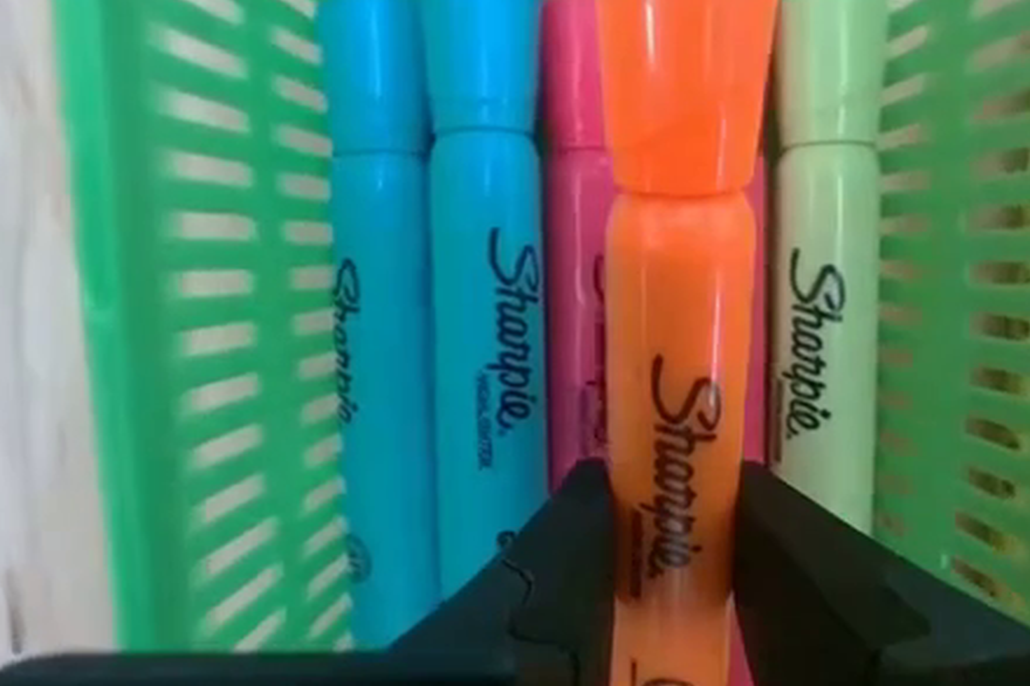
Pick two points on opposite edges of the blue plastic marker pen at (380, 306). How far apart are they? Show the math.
Physical span ≈ 1.5 cm
Edges: (336, 309), (427, 304)
Apparent span = √((427 - 336)² + (309 - 304)²) = 91 px
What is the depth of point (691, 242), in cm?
7.9
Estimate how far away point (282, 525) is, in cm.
11.2
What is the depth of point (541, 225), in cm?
11.4
